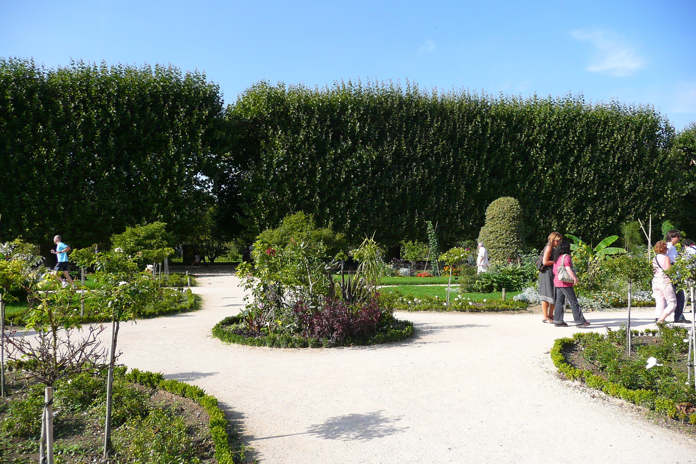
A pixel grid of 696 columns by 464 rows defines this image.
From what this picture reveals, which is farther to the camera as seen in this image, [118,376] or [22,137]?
[22,137]

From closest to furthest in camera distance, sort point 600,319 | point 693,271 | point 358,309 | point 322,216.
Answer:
point 693,271
point 358,309
point 600,319
point 322,216

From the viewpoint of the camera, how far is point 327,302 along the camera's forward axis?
736cm

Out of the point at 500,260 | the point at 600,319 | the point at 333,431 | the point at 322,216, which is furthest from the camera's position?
the point at 322,216

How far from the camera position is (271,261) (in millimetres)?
7621

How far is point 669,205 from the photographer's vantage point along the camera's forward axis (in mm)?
22594

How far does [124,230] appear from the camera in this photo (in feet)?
63.3

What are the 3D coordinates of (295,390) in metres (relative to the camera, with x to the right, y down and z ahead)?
(-0.57, 1.71, 4.93)

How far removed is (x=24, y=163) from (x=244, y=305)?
1314cm

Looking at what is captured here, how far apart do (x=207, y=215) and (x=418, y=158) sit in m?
10.4

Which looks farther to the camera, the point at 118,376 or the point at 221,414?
the point at 118,376

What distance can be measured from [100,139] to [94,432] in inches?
707

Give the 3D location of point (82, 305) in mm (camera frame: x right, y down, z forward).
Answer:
(-5091, 1415, 8719)

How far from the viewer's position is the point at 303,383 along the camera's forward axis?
5164 mm

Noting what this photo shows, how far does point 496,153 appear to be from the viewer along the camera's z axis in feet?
72.5

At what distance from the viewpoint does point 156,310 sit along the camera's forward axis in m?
9.83

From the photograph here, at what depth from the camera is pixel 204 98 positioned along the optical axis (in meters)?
20.6

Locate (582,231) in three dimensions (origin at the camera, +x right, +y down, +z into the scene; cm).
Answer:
(1159, -3, 2255)

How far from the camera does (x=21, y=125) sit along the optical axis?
17.9 metres

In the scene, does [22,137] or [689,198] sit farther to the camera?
[689,198]

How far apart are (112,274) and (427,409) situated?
3.05 m

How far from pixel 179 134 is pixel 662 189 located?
75.9ft

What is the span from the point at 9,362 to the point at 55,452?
248cm
